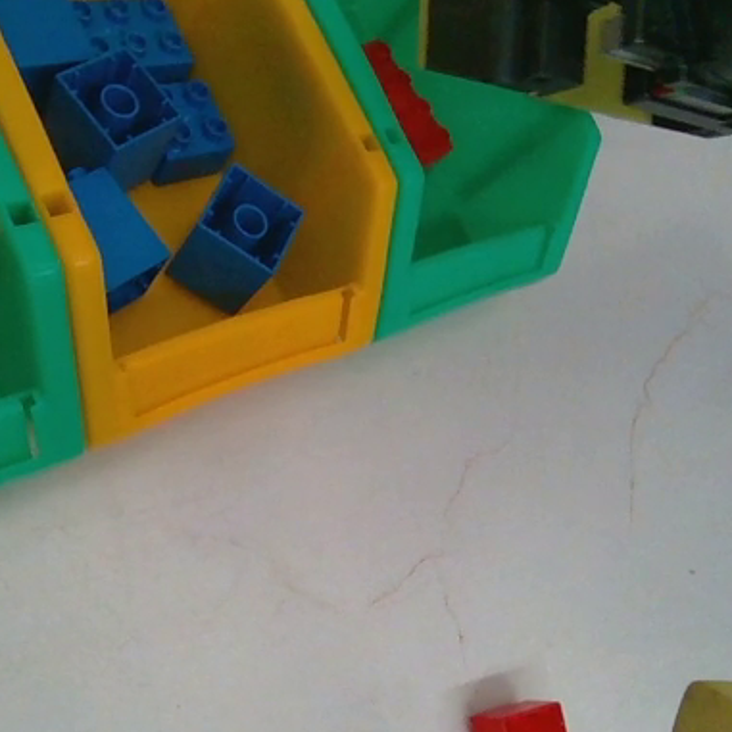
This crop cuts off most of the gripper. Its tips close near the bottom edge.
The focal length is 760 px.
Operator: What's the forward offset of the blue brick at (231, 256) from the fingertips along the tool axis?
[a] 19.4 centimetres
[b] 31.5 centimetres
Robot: [a] 19.4 centimetres
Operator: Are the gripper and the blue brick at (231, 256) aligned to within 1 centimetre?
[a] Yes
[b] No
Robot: [b] No
